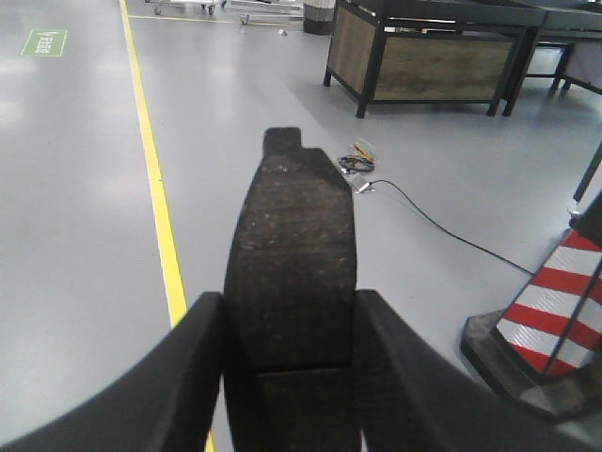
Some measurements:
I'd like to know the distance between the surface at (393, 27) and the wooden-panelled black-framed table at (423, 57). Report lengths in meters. 0.307 m
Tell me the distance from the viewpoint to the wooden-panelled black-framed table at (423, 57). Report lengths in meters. 3.002 m
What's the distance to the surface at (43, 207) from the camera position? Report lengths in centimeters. 184.2 cm
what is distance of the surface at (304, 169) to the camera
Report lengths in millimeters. 130 mm
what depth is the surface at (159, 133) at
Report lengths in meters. 2.530 m
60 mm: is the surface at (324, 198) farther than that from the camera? yes
